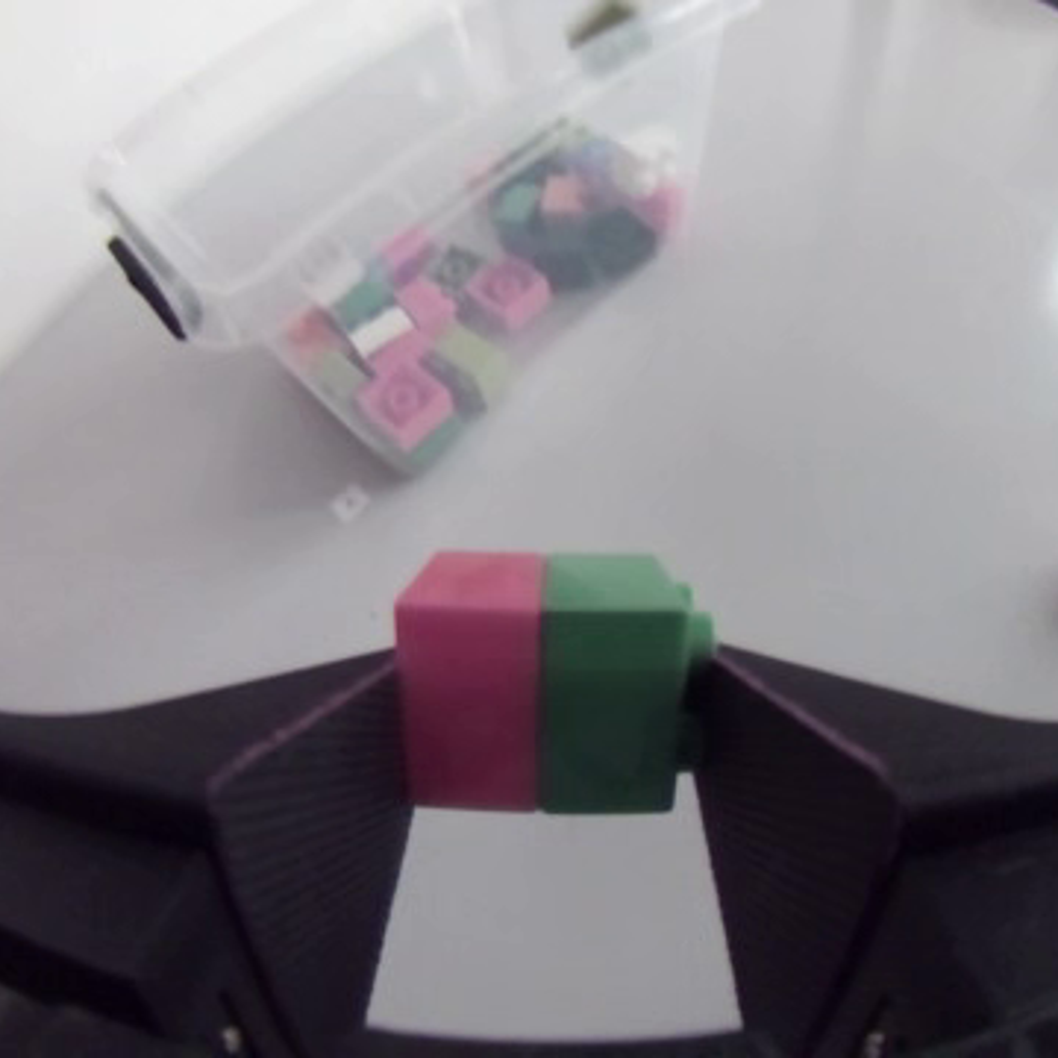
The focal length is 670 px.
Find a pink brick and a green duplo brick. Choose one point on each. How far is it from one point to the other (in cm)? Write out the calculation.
Pink brick: at (468, 615), depth ≈ 8.5 cm
Green duplo brick: at (624, 627), depth ≈ 8.5 cm
Offset in the image plane ≈ 2.0 cm
Depth offset = 8.5 - 8.5 = 0.0 cm
Total distance = sqrt(offset in the image plane^2 + depth offset^2) = sqrt(2.0^2 + 0.0^2) = 2.0 cm
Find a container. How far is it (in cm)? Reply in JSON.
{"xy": [401, 186], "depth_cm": 18.1}
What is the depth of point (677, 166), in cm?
32.5
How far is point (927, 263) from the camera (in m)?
0.356
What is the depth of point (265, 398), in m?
0.373
